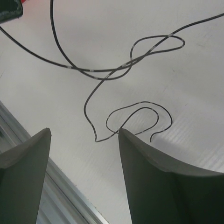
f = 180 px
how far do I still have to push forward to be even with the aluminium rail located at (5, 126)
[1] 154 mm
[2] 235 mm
1
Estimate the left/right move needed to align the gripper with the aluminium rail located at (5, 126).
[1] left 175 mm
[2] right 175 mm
1
